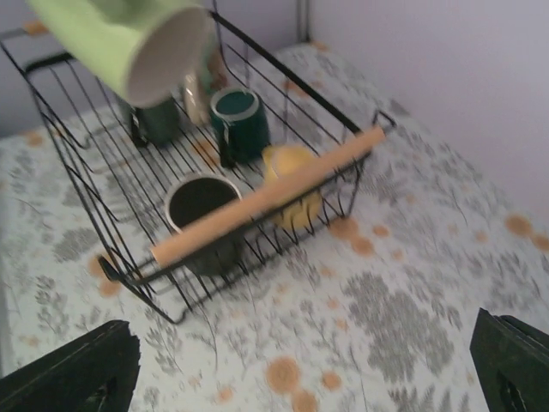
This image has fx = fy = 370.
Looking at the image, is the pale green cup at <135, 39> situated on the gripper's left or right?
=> From what I can see, left.
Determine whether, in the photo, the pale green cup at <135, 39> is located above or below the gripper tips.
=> In the photo, the pale green cup at <135, 39> is above the gripper tips.
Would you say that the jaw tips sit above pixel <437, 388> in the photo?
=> Yes.
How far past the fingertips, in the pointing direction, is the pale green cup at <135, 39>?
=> It's 15.1 centimetres.
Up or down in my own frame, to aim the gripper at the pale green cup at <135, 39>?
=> Go up.
